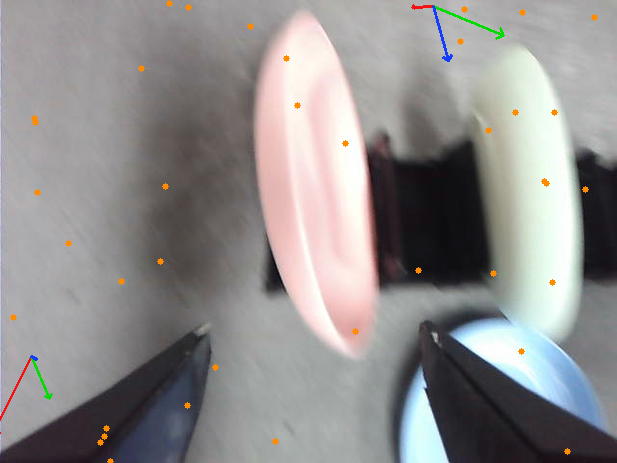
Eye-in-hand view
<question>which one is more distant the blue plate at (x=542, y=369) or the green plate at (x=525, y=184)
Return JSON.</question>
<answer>{"estimate": "blue plate"}</answer>
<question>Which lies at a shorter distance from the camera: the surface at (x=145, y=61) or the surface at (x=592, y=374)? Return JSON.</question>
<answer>{"estimate": "surface at (x=145, y=61)"}</answer>
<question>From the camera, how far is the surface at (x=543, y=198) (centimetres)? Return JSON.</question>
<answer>{"estimate_cm": 24.0}</answer>
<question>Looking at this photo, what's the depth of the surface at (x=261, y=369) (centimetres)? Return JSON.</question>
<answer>{"estimate_cm": 33.6}</answer>
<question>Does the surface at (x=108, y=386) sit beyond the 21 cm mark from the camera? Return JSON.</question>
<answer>{"estimate": true}</answer>
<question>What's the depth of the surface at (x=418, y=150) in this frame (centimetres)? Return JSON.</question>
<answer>{"estimate_cm": 42.6}</answer>
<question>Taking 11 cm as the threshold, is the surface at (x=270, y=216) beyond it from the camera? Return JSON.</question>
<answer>{"estimate": true}</answer>
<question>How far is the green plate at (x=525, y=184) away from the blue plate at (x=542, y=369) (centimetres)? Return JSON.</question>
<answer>{"estimate_cm": 22.7}</answer>
